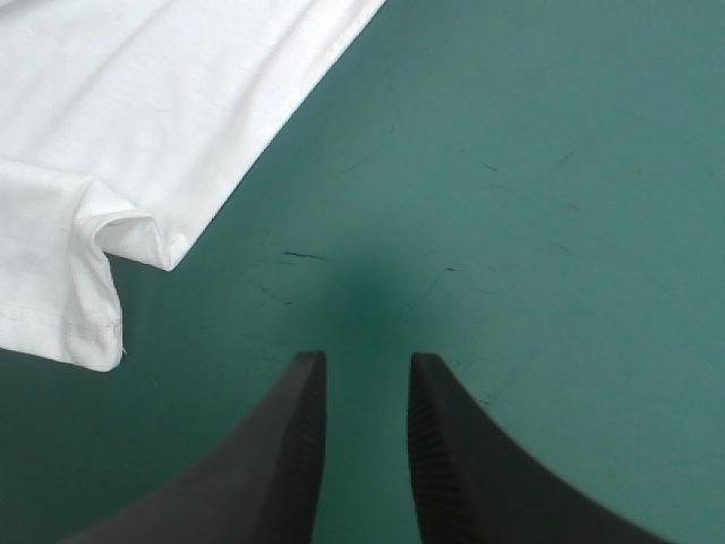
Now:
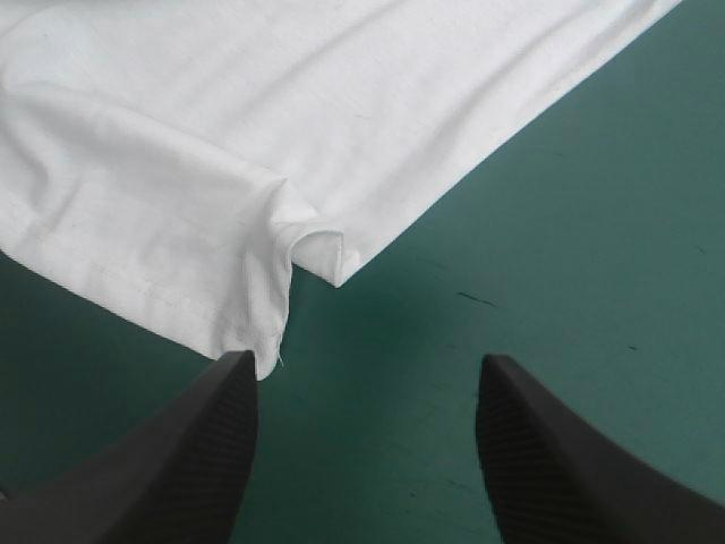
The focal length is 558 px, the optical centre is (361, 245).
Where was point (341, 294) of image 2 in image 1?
[179, 276]
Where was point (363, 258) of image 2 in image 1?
[188, 240]
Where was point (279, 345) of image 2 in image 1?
[119, 334]
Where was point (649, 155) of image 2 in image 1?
[427, 94]
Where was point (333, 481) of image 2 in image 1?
[201, 454]
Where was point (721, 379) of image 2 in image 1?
[535, 281]
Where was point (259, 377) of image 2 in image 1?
[105, 369]
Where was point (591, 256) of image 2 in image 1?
[396, 194]
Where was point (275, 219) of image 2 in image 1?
[79, 216]
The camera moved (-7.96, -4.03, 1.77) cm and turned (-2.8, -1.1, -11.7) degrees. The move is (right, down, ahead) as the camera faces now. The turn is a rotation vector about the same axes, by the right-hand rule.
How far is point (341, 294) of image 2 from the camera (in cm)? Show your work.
In image 1: (179, 276)
Lens distortion: small
With the camera's turn undone = (179, 276) rotated by (2.8, 1.1, 11.7) degrees = (191, 213)
Shift in x = 191 − 341 = -150 px
Pixels from centre = 191 − 361 = -170 px
Depth = (focal length × move right − pixels from centre × move ahead) ÷ shift = (558 × (-7.96) − (-170) × 1.77) ÷ (-150) = (-4441.68 − (-300.9)) ÷ (-150) = -4140.78 ÷ (-150) = 27.6 cm
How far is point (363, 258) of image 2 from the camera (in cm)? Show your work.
In image 1: (188, 240)
Lens distortion: small
With the camera's turn undone = (188, 240) rotated by (2.8, 1.1, 11.7) degrees = (206, 179)
Shift in x = 206 − 363 = -157 px
Pixels from centre = 206 − 361 = -155 px
Depth = (focal length × move right − pixels from centre × move ahead) ÷ shift = (558 × (-7.96) − (-155) × 1.77) ÷ (-157) = (-4441.68 − (-274.35)) ÷ (-157) = -4167.33 ÷ (-157) = 26.5 cm
